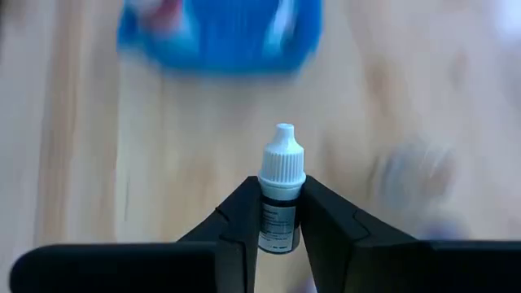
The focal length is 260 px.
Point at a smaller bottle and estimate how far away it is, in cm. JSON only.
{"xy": [281, 174], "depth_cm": 9.1}
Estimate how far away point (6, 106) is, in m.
0.265
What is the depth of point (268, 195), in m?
0.093
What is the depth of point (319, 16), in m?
0.195
